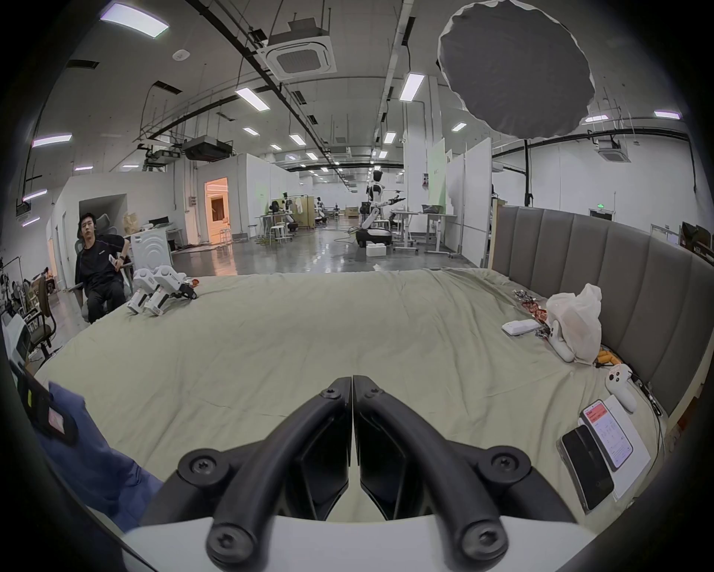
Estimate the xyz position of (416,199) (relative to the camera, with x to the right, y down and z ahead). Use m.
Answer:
(1.591, -2.345, 5.256)

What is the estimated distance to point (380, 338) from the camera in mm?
495

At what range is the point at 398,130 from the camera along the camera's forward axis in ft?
17.834

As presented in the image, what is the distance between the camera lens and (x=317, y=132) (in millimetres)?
6323

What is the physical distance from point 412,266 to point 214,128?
23.779 feet

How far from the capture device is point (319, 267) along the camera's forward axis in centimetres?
305.1

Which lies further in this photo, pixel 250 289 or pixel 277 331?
pixel 250 289

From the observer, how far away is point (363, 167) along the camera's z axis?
6453 mm

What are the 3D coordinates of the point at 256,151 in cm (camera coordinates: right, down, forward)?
(-362.3, -480.3, 599.3)

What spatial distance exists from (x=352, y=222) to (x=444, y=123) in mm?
4518

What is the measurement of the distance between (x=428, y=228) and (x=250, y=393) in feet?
15.476

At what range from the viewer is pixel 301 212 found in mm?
6621

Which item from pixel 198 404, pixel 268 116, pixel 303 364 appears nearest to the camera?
pixel 198 404

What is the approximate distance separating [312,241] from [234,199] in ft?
11.237

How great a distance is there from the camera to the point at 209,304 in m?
0.676

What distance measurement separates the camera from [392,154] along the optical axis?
6.359 m

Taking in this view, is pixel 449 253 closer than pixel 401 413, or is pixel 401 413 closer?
pixel 401 413

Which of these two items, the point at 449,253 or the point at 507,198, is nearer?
the point at 449,253

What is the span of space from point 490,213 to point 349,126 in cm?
650.7

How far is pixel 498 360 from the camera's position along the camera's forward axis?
38.0 centimetres

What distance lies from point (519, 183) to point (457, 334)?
9.210 metres

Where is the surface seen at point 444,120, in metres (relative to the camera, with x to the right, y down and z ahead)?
(2.711, -5.171, 4.898)

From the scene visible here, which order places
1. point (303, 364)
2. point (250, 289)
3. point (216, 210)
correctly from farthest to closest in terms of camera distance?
point (216, 210) > point (250, 289) > point (303, 364)
